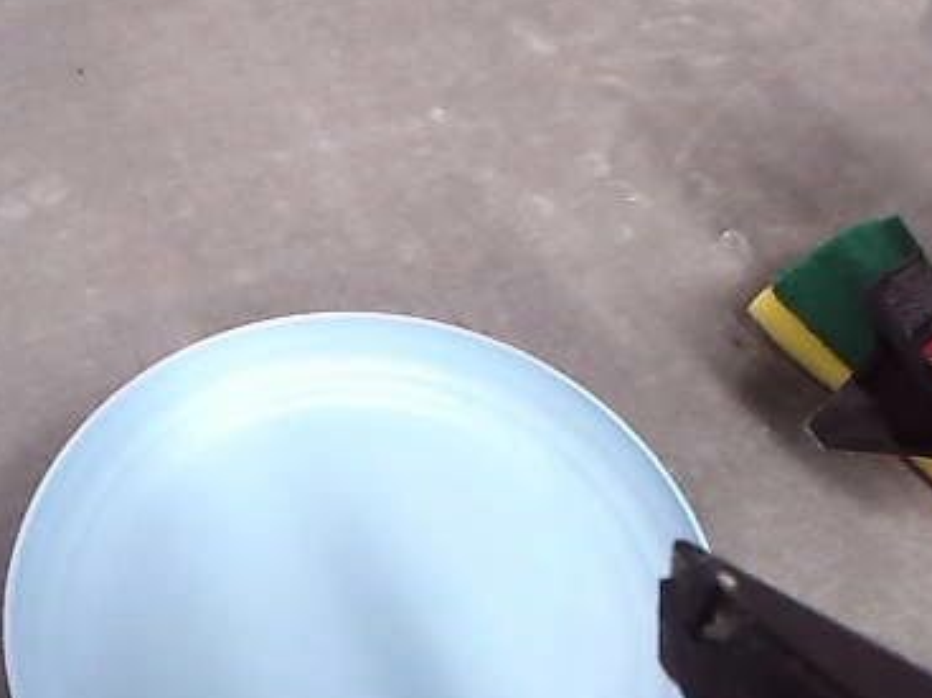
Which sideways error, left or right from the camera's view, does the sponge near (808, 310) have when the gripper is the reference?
Right.
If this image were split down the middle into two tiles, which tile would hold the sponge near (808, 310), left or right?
Right.
